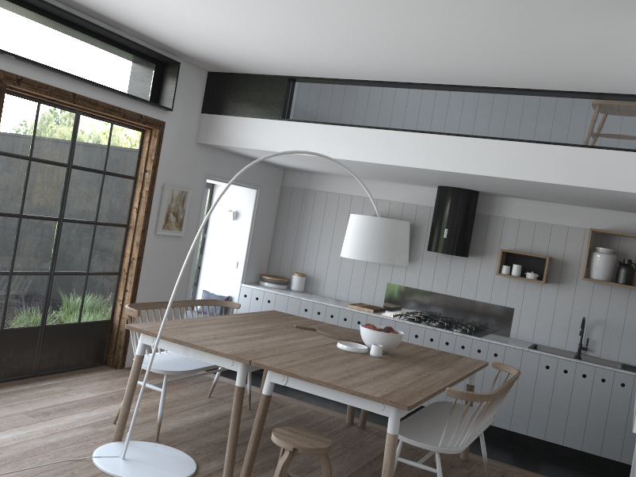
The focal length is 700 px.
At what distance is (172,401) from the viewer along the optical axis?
5508 mm

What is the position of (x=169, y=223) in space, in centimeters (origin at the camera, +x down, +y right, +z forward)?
(-14, -139, 646)

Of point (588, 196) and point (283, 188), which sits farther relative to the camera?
point (283, 188)

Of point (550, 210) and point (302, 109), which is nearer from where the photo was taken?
point (302, 109)

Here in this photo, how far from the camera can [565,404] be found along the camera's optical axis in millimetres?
6498

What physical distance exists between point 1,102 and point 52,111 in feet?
2.04

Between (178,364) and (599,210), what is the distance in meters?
4.41

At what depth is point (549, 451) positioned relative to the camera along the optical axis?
6.54m

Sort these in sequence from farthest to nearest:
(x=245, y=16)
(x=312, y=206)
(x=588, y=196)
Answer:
(x=312, y=206) > (x=588, y=196) > (x=245, y=16)

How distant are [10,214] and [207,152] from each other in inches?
91.5

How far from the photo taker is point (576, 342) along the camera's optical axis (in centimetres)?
702

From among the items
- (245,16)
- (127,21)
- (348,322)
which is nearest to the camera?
(245,16)

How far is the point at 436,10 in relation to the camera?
3.89m

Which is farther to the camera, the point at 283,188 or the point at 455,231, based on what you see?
the point at 283,188

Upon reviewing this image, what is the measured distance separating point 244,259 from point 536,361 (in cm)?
323

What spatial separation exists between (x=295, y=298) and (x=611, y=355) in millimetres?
3121

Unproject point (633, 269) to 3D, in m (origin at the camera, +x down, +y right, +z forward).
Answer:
(0.28, 2.87, 6.68)

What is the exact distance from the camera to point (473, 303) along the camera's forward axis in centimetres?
743

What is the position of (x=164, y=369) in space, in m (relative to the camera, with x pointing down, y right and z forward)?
(0.87, -1.02, 4.60)

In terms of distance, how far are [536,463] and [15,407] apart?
4266 mm

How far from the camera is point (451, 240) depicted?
7136 mm

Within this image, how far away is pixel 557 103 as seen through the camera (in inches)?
214

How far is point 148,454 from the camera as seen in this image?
168 inches
